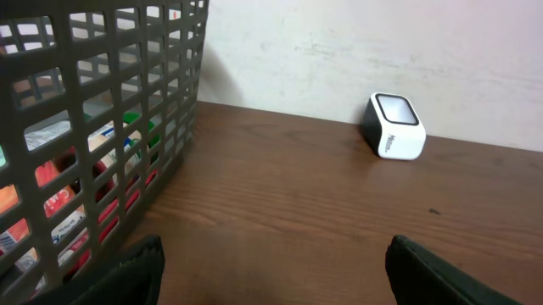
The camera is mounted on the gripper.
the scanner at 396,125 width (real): 13 cm
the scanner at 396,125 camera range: 49 cm
